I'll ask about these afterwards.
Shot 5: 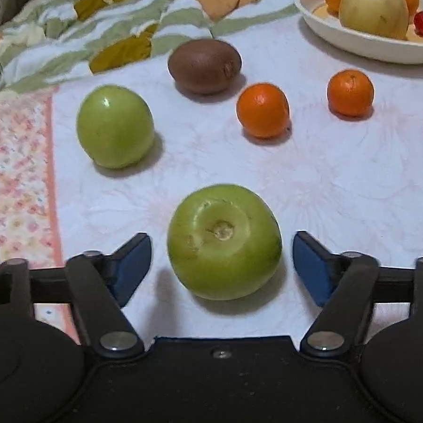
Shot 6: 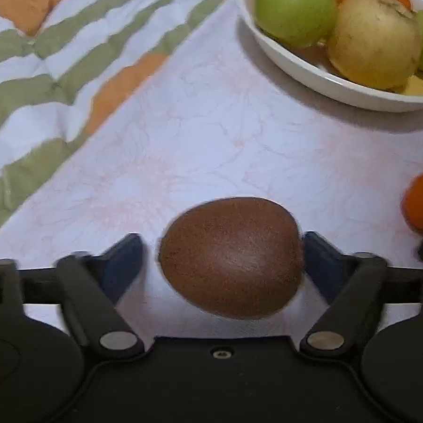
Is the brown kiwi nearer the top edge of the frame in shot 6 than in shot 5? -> no
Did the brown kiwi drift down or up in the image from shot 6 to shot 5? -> up
